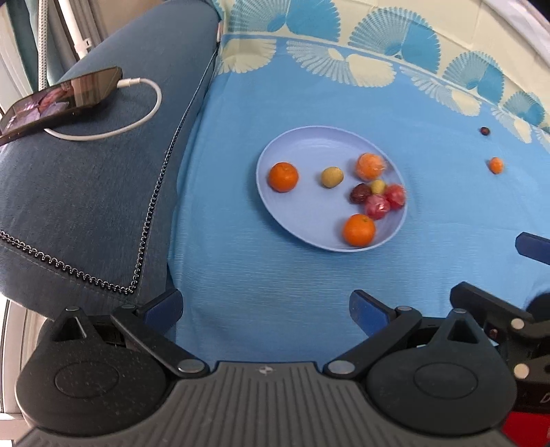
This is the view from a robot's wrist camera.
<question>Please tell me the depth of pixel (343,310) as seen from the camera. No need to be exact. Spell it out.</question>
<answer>Twenty-six centimetres</answer>
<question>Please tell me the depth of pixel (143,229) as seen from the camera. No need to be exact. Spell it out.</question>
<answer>Twenty-three centimetres</answer>
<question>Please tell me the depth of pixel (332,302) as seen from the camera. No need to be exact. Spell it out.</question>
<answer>Twenty-six centimetres</answer>
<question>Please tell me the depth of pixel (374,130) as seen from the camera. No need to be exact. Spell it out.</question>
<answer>Forty centimetres</answer>
